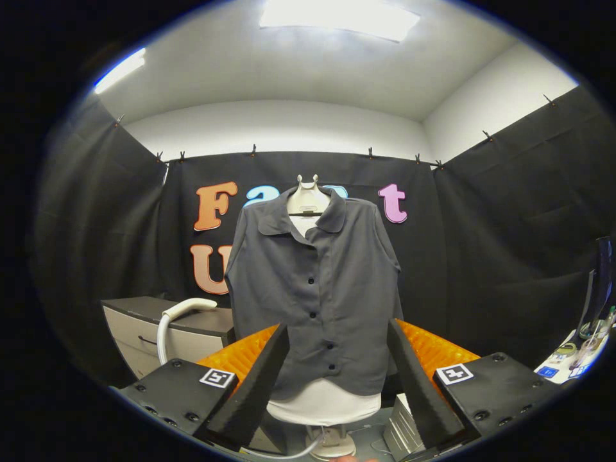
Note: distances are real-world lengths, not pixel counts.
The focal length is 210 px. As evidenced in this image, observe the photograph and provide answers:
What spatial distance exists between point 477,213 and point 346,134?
143.5cm

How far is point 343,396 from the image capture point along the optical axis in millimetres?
378

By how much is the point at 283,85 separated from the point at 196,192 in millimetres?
1586

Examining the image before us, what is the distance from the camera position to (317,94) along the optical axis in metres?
1.82

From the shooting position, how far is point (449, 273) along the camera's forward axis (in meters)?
1.04

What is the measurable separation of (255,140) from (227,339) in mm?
1789

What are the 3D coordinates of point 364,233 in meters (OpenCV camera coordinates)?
(0.145, 0.008, 0.533)

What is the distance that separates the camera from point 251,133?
5.637 feet

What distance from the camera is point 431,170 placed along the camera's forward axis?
1.27 metres

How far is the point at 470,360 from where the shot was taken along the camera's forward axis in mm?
63

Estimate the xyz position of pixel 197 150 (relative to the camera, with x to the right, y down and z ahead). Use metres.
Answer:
(-1.039, -0.843, 1.616)

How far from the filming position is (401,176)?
122.9cm

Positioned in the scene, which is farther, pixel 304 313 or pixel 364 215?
pixel 364 215

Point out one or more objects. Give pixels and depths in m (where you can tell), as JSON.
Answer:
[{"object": "dark grey buttoned shirt", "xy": [317, 289], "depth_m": 0.488}, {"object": "dark screen", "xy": [604, 272]}, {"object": "small ribbed box", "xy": [402, 430]}, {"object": "grey-topped drawer cabinet", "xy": [179, 337], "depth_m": 0.420}, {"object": "white mannequin torso", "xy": [325, 405]}]

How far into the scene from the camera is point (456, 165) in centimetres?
108.6

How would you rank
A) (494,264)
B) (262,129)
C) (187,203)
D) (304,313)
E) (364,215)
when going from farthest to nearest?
(262,129)
(187,203)
(494,264)
(364,215)
(304,313)

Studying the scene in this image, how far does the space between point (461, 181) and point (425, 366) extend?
4.585 ft

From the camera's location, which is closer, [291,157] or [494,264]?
[494,264]
